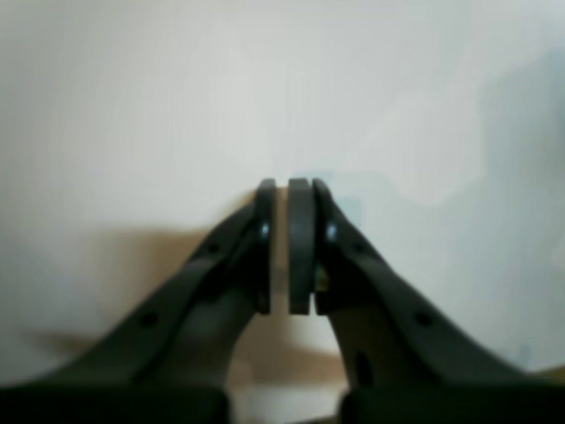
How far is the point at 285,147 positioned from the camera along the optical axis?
131 millimetres

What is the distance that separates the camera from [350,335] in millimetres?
83

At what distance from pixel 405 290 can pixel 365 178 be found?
6.6cm

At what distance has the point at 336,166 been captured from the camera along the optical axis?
128 millimetres

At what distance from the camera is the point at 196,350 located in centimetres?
6.8

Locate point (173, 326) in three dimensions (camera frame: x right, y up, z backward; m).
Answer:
(-0.021, -0.022, -0.061)

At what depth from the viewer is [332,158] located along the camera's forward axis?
0.418ft

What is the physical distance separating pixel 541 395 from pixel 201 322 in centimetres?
6.0

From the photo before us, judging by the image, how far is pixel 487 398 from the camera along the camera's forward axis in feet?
0.13

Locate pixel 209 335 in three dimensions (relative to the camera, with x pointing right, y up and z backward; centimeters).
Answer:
(-1.7, -2.9, -7.5)

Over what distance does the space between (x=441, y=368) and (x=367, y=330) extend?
2.3 centimetres

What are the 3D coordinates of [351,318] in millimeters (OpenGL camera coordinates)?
(18, -28, -82)

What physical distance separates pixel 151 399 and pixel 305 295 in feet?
0.21

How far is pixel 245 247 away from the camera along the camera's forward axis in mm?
87

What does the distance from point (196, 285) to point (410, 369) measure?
46 mm

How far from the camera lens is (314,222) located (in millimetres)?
97

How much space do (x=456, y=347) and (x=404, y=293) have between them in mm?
15

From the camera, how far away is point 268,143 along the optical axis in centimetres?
13.2
